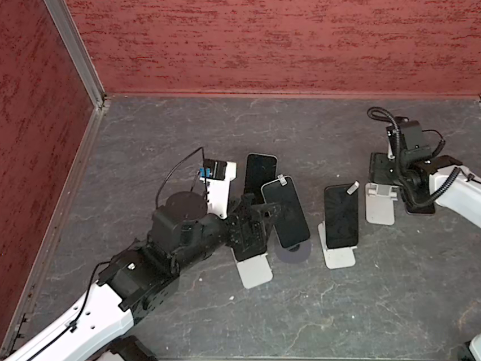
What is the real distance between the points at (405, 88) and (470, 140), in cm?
24.3
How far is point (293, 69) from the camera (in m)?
1.184
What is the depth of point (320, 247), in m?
0.932
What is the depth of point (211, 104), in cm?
122.2
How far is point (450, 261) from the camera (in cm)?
92.1
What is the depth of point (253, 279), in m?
0.876
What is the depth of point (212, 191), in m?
0.645
